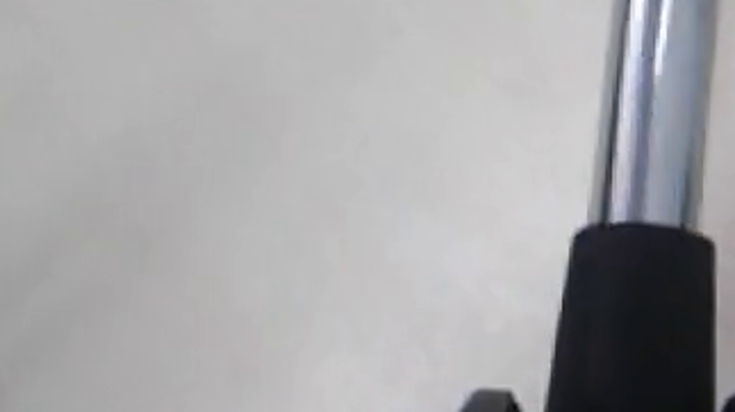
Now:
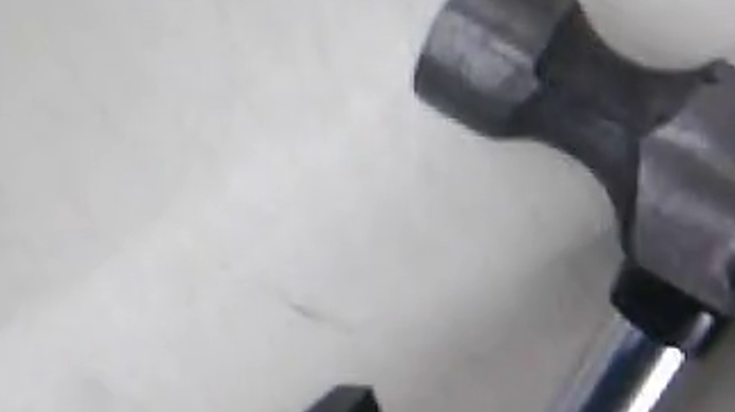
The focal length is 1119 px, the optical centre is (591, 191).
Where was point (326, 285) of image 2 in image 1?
out of view
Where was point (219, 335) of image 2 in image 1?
out of view
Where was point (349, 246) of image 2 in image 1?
out of view
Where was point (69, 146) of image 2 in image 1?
out of view
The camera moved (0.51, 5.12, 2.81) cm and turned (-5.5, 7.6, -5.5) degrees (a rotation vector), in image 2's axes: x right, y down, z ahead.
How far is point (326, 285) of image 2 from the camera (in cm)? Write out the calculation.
Same point in image 1: out of view, so can't triangulate
Depth by eye: about 16.2 cm
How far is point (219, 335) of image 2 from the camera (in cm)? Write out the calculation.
Same point in image 1: out of view, so can't triangulate
Depth by eye: about 16.3 cm
